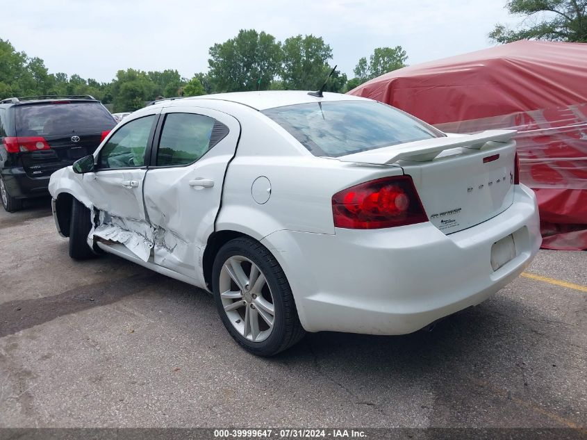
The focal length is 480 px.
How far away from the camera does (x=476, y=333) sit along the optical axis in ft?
9.90

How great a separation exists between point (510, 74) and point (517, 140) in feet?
2.42

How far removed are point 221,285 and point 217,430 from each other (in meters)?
0.96

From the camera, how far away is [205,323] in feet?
11.2

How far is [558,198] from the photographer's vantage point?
473cm

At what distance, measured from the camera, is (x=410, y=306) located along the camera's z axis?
224 cm

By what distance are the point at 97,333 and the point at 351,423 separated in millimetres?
1965

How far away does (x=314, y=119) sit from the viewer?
9.80 feet

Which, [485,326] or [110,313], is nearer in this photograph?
[485,326]

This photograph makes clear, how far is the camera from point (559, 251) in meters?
4.62

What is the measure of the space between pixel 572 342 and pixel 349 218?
5.53 ft

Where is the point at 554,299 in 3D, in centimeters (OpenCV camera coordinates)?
(190, 58, 349)

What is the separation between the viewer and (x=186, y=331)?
131 inches

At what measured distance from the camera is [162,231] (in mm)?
3566

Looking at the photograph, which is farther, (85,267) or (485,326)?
(85,267)

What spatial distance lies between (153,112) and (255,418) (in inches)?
97.2

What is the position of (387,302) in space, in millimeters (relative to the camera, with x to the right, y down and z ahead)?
(441, 383, 2250)

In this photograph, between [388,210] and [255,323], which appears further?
[255,323]

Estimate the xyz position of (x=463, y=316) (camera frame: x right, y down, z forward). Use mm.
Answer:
(1152, 653, 3258)

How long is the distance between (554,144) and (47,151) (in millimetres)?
6654

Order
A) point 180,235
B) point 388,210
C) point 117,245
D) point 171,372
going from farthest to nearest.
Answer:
point 117,245
point 180,235
point 171,372
point 388,210

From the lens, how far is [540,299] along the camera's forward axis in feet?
11.5

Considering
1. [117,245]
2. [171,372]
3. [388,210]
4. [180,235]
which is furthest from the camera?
[117,245]
